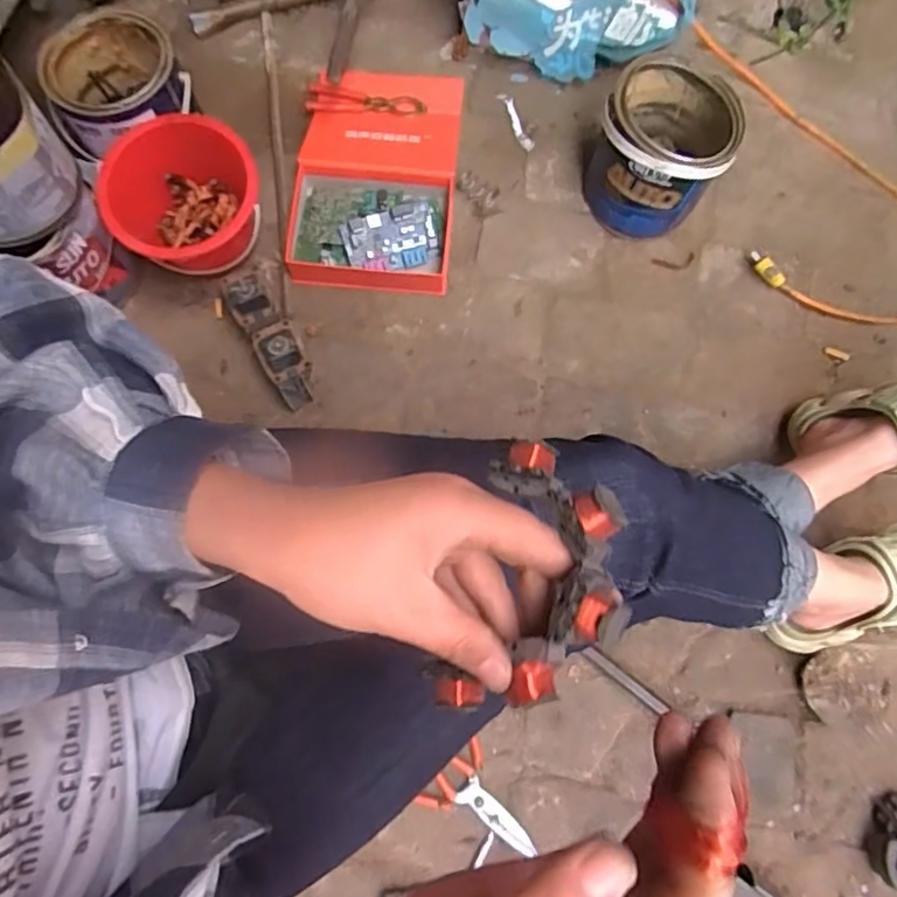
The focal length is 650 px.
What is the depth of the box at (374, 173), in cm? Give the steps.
Edge pixels: (382, 72), (364, 289)
Actual size ≈ 30.2 cm
Size in pixels = sqrt((382 - 364)^2 + (289 - 72)^2) = 218 px
Distance = focal length * actual size / size in pixels = 650 * 30.2 / 218 = 90.0 cm
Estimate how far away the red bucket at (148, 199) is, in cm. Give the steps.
Edge pixels: (95, 194), (259, 194)
Actual size ≈ 20.8 cm
Size in pixels = 259 - 95 = 164 px
Distance = focal length * actual size / size in pixels = 650 * 20.8 / 164 = 82.4 cm
